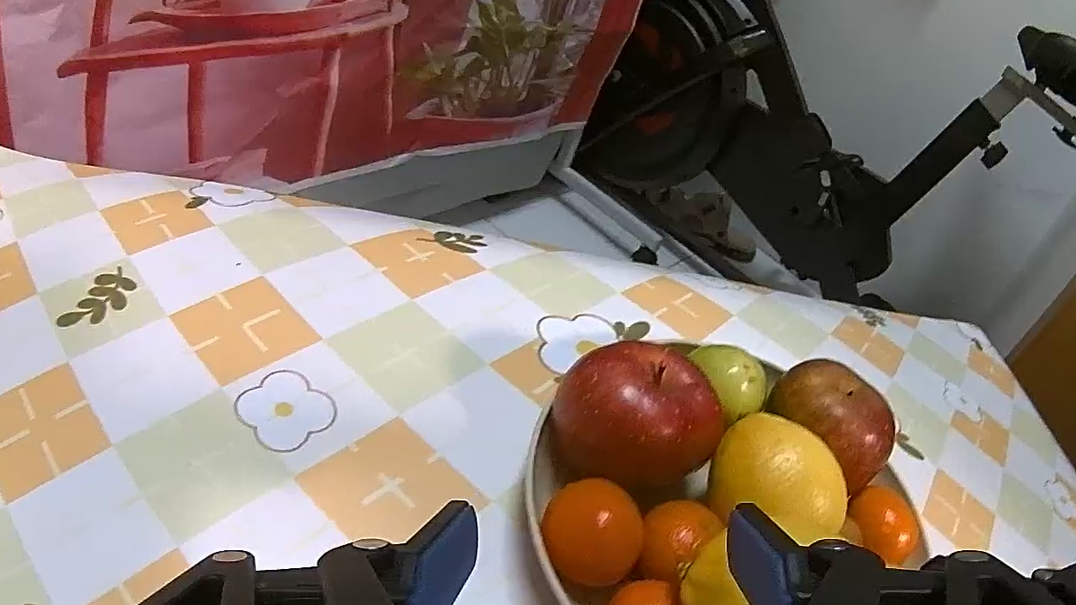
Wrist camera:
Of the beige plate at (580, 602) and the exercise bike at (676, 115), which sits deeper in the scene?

The exercise bike.

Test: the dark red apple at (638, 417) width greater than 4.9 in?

No.

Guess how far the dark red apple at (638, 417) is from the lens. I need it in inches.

9.0 in.

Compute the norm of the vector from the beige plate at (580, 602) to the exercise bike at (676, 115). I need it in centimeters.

115.7 cm.

